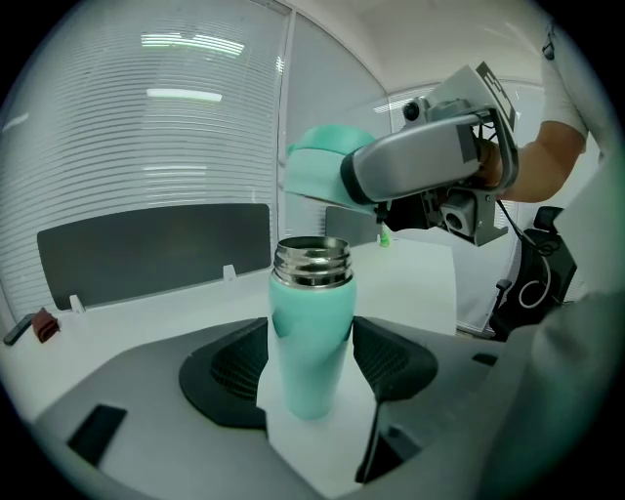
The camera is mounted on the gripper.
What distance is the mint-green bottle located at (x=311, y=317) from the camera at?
It's roughly 7.9 centimetres from the lens.
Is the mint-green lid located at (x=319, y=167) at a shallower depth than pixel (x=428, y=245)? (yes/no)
yes
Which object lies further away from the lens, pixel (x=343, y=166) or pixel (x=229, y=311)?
Pixel (x=229, y=311) is the more distant one.
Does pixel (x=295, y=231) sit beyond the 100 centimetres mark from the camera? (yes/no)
no
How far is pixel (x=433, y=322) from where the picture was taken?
It's roughly 25.9 centimetres from the lens.
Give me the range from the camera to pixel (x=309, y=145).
Estimated at 6.8 centimetres.
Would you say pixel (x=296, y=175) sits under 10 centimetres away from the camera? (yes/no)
yes
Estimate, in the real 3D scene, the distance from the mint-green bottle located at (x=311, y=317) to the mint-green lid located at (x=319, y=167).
It's about 8.0 centimetres.
